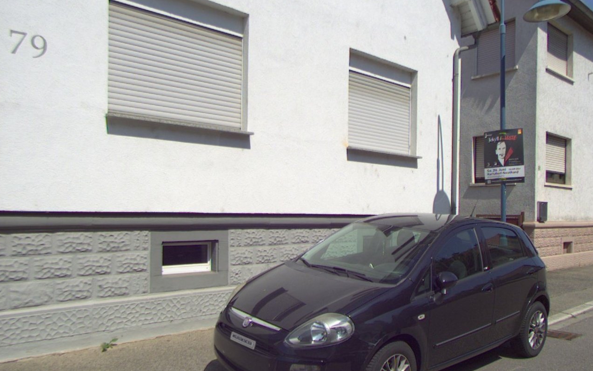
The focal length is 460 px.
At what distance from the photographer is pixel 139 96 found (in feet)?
17.1

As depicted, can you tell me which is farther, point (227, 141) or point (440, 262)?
point (227, 141)

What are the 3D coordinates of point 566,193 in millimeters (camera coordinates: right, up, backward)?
(7364, -224, -12676)

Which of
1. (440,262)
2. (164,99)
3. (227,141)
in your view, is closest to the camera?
(440,262)

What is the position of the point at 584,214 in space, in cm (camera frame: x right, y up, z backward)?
(843, -81, -1356)

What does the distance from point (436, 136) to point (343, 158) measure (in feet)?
8.02

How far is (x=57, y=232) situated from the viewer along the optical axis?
15.0ft

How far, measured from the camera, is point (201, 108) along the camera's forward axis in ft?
18.7

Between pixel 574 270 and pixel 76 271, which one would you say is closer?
pixel 76 271

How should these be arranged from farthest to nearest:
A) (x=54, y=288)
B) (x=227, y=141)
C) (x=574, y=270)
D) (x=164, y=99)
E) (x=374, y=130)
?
1. (x=574, y=270)
2. (x=374, y=130)
3. (x=227, y=141)
4. (x=164, y=99)
5. (x=54, y=288)

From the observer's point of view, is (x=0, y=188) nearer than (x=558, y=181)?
Yes

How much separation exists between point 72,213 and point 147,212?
0.78 meters

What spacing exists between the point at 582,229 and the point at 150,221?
42.0 feet

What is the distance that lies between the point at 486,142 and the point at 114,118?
5.70 m

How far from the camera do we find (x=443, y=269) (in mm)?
4698

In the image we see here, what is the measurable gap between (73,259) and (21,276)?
0.49 meters

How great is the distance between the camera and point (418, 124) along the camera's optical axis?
8284mm

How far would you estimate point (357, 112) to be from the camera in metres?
7.47

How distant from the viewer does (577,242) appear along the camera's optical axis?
1311cm

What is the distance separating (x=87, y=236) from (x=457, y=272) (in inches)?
150

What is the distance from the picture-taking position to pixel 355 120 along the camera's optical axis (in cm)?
742

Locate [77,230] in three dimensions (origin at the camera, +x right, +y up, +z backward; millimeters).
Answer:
(-2231, -442, -4671)

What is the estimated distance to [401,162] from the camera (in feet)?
26.1
